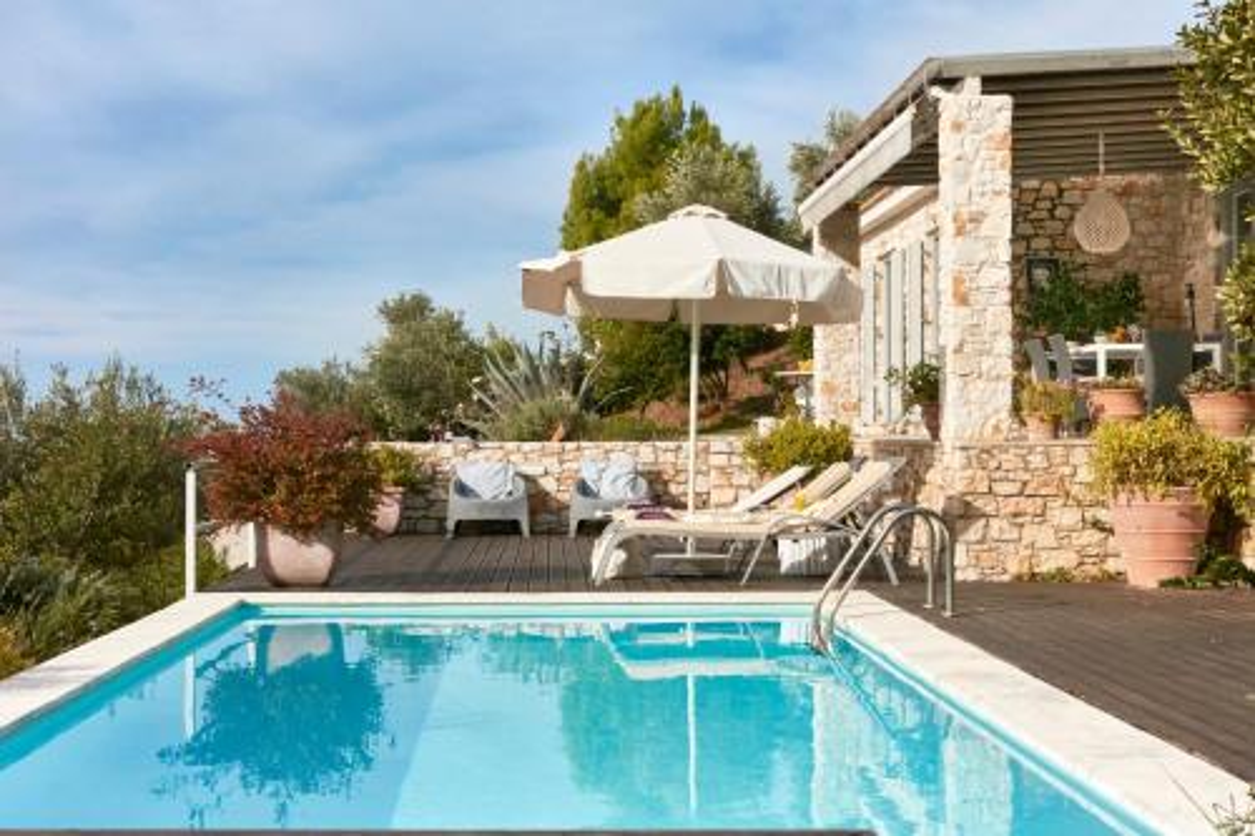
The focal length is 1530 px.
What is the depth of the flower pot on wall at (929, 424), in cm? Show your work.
Endpoints: (929, 402), (934, 441)
Real size ~ 34.9 cm
Apparent size = sqrt((934 - 929)**2 + (441 - 402)**2) = 39 px
Distance from the camera = focal length * real size / apparent size = 1530 * 34.9 / 39 = 1369.2 cm
